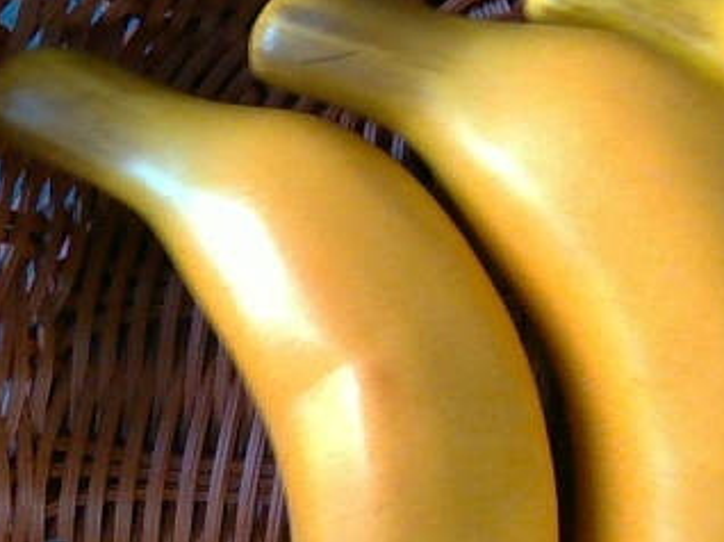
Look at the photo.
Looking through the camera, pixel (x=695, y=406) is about 11 centimetres away.
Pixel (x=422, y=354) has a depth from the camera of 11 centimetres.
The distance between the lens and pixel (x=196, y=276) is 12 centimetres.
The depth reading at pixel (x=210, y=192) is 12 centimetres.
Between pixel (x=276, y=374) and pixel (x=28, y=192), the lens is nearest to pixel (x=276, y=374).
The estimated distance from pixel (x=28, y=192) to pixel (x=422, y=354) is 8 centimetres.
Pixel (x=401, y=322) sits 11 centimetres from the camera.
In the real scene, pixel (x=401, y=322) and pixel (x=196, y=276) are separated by 3 centimetres, point to point.
